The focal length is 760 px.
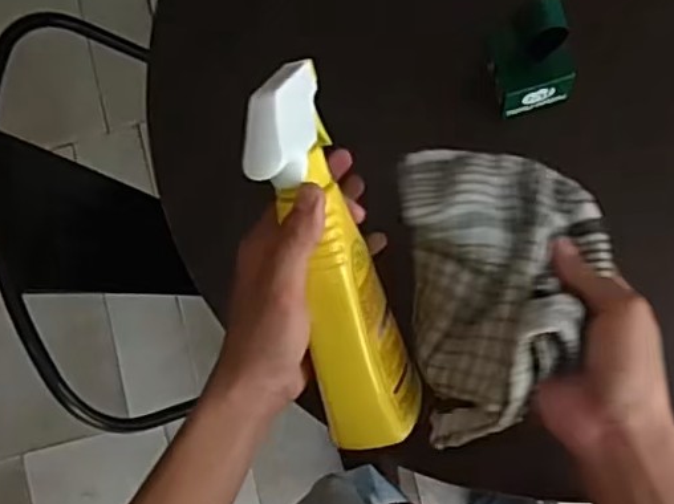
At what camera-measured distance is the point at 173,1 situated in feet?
2.458

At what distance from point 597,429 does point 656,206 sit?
1.100ft

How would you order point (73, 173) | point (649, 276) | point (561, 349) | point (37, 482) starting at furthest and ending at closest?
point (37, 482) > point (73, 173) > point (649, 276) > point (561, 349)

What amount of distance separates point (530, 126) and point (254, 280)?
0.406 meters

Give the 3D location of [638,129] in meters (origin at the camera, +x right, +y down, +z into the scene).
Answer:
(0.271, -0.109, 0.682)

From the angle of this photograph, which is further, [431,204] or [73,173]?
[73,173]

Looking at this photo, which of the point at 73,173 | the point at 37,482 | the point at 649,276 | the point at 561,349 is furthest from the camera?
the point at 37,482

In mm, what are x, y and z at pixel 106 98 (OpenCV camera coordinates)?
(-462, -306, 1543)

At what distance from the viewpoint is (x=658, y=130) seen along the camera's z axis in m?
0.672

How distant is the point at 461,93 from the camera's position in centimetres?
74.9

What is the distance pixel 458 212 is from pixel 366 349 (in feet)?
0.319

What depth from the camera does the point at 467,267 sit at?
46.2 cm

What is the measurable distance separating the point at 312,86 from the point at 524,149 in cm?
35.8

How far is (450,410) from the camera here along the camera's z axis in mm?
468

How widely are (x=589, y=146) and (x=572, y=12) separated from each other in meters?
0.125

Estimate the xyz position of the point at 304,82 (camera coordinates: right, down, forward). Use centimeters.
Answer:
(-1.8, -9.4, 43.0)

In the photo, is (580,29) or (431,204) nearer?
(431,204)

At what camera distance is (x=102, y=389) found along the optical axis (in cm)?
147.3

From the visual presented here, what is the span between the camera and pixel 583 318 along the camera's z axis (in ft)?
1.410

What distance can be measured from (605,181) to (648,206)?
0.045 meters

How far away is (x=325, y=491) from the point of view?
86.5 centimetres

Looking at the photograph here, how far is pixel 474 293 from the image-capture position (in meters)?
0.460

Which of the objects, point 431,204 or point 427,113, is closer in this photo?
point 431,204
